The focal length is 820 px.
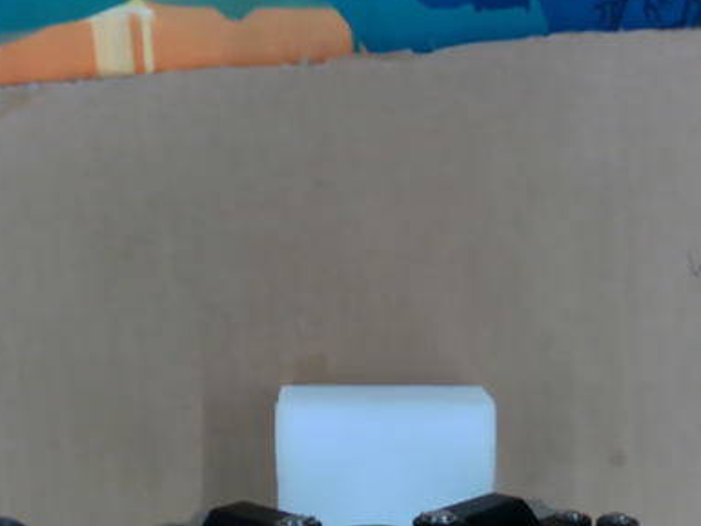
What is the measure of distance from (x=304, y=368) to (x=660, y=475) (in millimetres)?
132

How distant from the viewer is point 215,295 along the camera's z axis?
28.8cm

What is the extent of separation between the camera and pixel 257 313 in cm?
28.8

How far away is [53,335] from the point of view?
28.8 centimetres

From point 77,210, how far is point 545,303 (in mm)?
166

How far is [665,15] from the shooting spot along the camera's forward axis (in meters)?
0.287

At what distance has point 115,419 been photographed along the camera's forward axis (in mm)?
289

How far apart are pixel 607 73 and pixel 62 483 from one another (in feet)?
0.778

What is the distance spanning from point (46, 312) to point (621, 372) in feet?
0.664

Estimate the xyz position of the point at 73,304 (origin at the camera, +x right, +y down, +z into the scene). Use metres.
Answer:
(-0.096, 0.015, 0.288)

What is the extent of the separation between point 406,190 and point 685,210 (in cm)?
9.8

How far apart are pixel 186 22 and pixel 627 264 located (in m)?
0.174

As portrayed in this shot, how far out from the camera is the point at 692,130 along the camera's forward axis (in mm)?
286

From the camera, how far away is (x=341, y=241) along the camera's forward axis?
28.8cm

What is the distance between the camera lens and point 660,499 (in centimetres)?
28.8

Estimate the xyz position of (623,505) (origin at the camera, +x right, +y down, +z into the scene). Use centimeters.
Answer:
(9.7, 8.6, 28.8)

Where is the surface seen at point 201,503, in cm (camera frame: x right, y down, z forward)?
(-5.3, 8.5, 28.9)

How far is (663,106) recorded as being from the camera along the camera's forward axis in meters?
0.286
